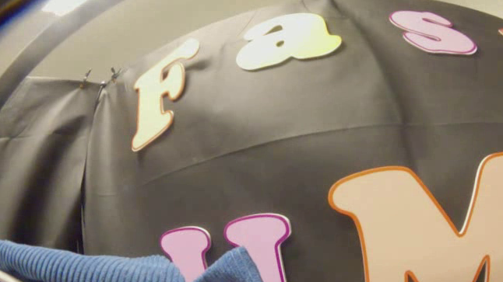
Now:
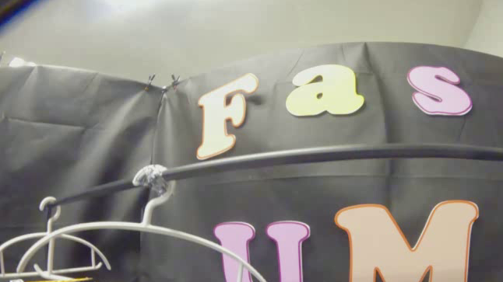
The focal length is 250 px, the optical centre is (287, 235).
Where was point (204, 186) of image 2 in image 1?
[144, 185]
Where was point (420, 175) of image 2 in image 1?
[445, 122]
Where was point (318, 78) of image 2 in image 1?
[277, 27]
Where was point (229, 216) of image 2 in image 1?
[176, 220]
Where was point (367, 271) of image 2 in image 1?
[392, 279]
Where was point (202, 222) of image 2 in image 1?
[148, 235]
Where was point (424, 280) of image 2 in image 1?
[479, 278]
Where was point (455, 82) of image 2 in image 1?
[448, 25]
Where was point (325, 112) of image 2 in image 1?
[290, 58]
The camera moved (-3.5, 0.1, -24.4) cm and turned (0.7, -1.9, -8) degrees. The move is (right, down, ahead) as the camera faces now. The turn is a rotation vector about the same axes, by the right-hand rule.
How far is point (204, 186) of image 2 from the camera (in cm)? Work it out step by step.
Match in image 1: (144, 185)
Lens distortion: too large to triangulate
Depth ~ 75.1 cm
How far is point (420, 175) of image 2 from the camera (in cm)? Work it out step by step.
Match in image 1: (445, 122)
Lens distortion: too large to triangulate
Depth ~ 54.7 cm
